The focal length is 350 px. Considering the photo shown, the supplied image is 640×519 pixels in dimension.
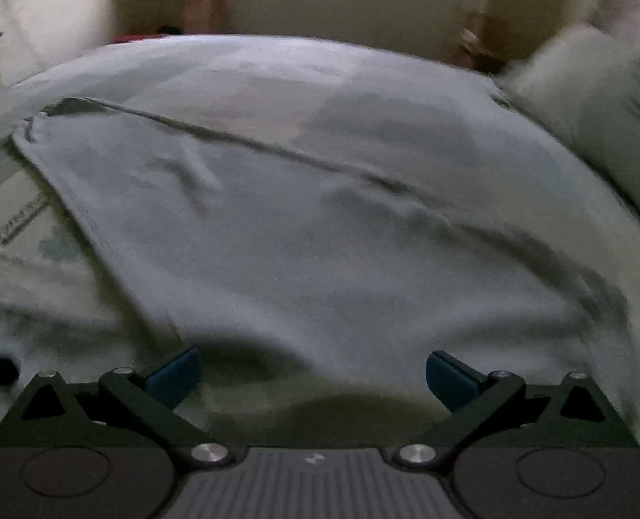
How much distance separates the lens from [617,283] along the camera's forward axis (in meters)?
0.282

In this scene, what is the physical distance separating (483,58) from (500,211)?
1716 millimetres

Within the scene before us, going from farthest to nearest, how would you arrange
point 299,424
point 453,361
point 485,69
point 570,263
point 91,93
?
point 485,69, point 91,93, point 570,263, point 299,424, point 453,361

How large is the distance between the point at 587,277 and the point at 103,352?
1.292ft

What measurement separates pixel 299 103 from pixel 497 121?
1.319 ft

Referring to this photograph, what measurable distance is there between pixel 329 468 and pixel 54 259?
0.298 meters

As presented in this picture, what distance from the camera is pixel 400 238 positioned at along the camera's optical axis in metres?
0.286

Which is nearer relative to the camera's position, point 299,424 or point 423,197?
point 299,424

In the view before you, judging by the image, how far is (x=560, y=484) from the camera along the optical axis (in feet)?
0.129

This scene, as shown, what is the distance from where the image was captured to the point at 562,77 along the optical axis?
1.879 ft

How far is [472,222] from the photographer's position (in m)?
0.305

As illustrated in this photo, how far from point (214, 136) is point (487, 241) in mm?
333

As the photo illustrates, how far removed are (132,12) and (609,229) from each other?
2.923 metres

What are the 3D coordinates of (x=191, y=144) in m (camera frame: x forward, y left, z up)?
(0.391, 0.155, 0.140)

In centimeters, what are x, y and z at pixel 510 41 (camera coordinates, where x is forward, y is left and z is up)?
(160.6, -114.4, 133.7)

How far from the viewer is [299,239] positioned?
276 mm

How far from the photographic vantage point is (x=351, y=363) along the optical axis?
19.3cm

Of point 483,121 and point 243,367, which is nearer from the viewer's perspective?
point 243,367

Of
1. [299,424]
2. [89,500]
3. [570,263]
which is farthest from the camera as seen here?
[570,263]

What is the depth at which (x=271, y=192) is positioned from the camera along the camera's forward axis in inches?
12.68

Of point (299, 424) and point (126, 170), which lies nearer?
point (299, 424)

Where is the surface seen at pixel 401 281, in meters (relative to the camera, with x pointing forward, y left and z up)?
(0.251, -0.059, -0.016)

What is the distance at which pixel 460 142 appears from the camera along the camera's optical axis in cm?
47.6
